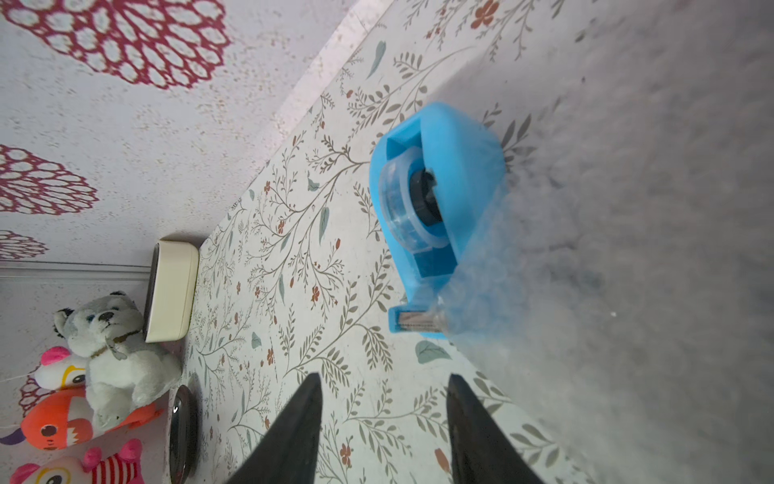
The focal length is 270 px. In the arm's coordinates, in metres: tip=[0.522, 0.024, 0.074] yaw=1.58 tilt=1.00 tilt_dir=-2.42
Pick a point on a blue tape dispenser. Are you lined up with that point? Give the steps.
Blue tape dispenser: at (436, 175)
Where the gripper would land if lowered vertically: (468, 367)
Error right in the image ≈ 0.015 m (measured parallel to the ground, though from here the point appears left of the landing spot)
Error up in the image ≈ 0.076 m
Image right, in the arm's axes = (cos(yaw), sin(yaw)) = (cos(1.58), sin(1.58)) = (-0.009, 1.000)
Image up, in the arm's axes = (-sin(yaw), cos(yaw)) = (-1.000, -0.009)
Move = error right × image right + error up × image up = 0.015 × (-0.009, 1.000) + 0.076 × (-1.000, -0.009) = (-0.076, 0.014) m
New position = tip + move = (0.522, 0.024) + (-0.076, 0.014) = (0.446, 0.038) m
Distance to move = √((-0.076)² + 0.014²) = 0.077 m
Lined up (within 0.02 m)? 0.077 ≥ 0.02, so no
